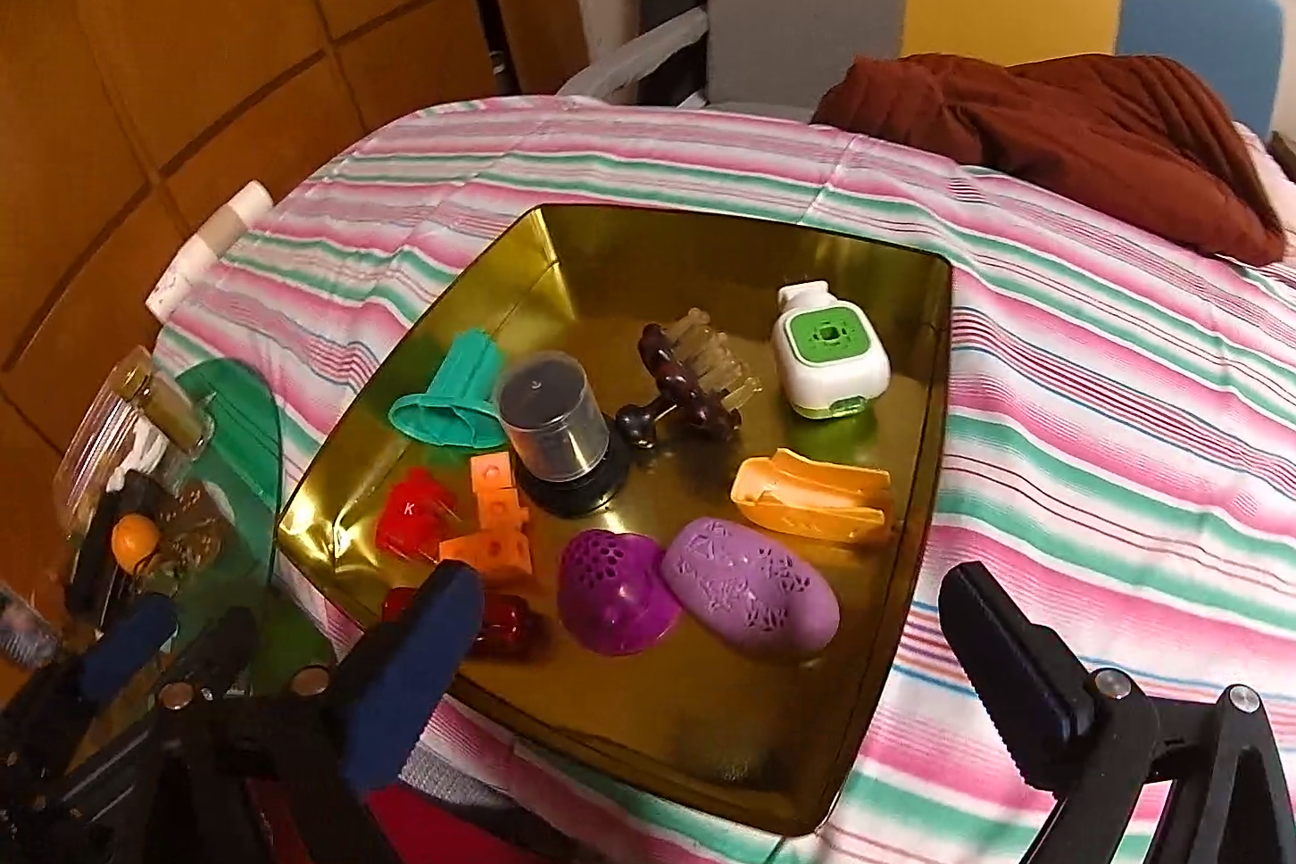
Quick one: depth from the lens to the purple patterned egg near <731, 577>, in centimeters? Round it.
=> 20 cm.
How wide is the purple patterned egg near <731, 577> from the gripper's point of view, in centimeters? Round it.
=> 4 cm.
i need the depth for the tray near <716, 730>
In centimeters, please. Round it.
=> 19 cm.
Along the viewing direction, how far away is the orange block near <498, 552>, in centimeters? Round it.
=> 22 cm.
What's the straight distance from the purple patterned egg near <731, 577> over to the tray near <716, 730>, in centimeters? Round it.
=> 7 cm.
